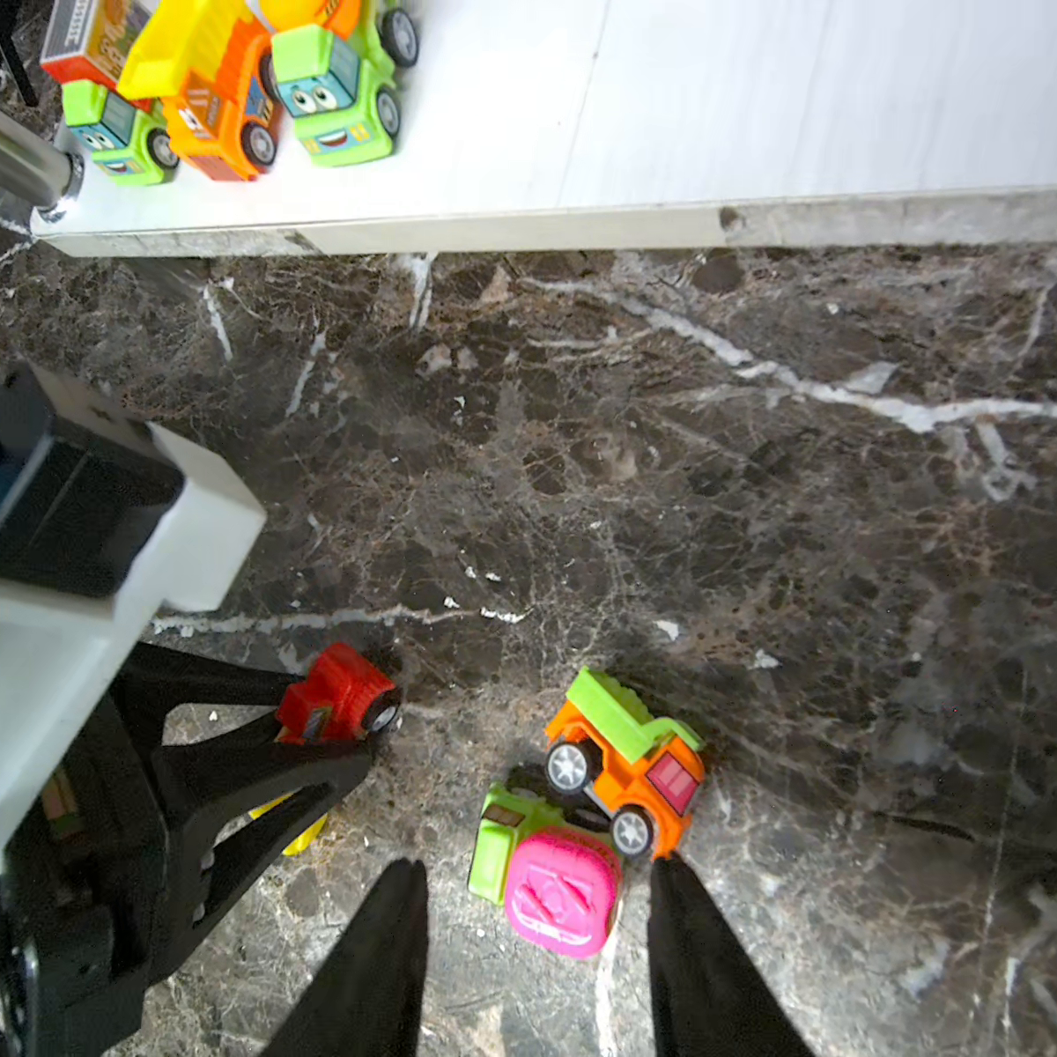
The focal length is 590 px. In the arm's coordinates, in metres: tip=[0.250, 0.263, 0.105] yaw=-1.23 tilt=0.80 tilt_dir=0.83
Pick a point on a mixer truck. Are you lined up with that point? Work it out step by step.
Mixer truck: at (560, 893)
Where the gripper would land if it went straight down: (642, 807)
Gap right in the picture: about -0.020 m
Gap up in the picture: about -0.020 m
Picture right, in the arm's axes = (cos(yaw), sin(yaw)) = (cos(-1.23), sin(-1.23)) = (0.334, -0.942)
Picture up, in the arm's axes = (-sin(yaw), cos(yaw)) = (0.942, 0.334)
Move = gap right * picture right + gap up * picture up = -0.020 * (0.334, -0.942) + (-0.020) * (0.942, 0.334) = (-0.026, 0.012) m
Target = tip + move = (0.250, 0.263) + (-0.026, 0.012) = (0.224, 0.275) m
Length of the move = sqrt((-0.026)^2 + 0.012^2) = 0.029 m
Lined up (within 0.02 m)? 0.029 >= 0.02, so no
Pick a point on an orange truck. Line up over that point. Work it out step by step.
Orange truck: at (625, 770)
Where the gripper would land if it went straight down: (642, 807)
Gap right in the picture: about -0.005 m
Gap up in the picture: about 0.008 m
Picture right, in the arm's axes = (cos(yaw), sin(yaw)) = (cos(-1.23), sin(-1.23)) = (0.334, -0.942)
Picture up, in the arm's axes = (-sin(yaw), cos(yaw)) = (0.942, 0.334)
Move = gap right * picture right + gap up * picture up = -0.005 * (0.334, -0.942) + 0.008 * (0.942, 0.334) = (0.006, 0.007) m
Target = tip + move = (0.250, 0.263) + (0.006, 0.007) = (0.256, 0.270) m
Length of the move = sqrt(0.006^2 + 0.007^2) = 0.009 m
Lined up before moving (within 0.02 m)? 0.009 < 0.02, so yes
